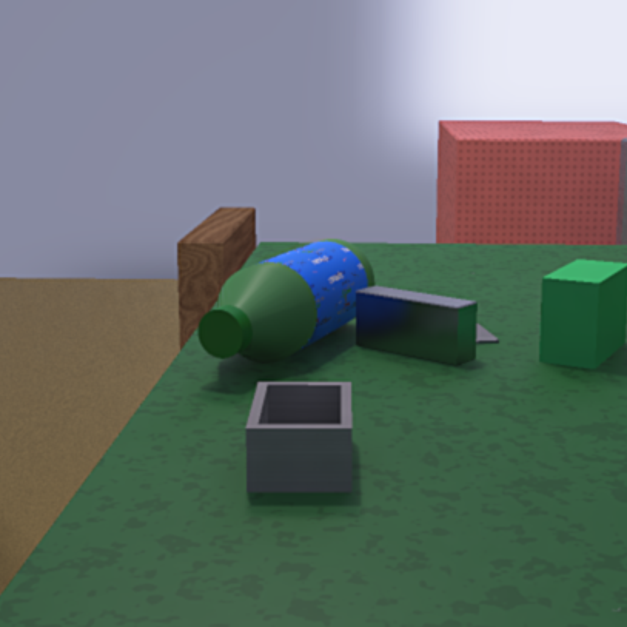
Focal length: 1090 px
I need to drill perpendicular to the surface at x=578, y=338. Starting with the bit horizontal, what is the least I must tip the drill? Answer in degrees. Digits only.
0
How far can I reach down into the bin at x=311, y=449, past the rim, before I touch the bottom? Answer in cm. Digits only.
2.5
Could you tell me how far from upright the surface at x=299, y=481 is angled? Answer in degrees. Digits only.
0
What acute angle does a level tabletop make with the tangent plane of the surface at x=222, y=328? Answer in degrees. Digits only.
90
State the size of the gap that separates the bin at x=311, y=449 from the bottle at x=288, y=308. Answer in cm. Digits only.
9.1
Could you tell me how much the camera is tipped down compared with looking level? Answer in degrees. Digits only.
13
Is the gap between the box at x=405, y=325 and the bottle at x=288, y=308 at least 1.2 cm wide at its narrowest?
no
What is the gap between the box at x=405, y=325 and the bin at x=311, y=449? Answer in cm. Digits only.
15.6
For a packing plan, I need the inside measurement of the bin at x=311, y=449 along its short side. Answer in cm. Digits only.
3.7
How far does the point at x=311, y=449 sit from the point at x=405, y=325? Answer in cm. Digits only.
24.5
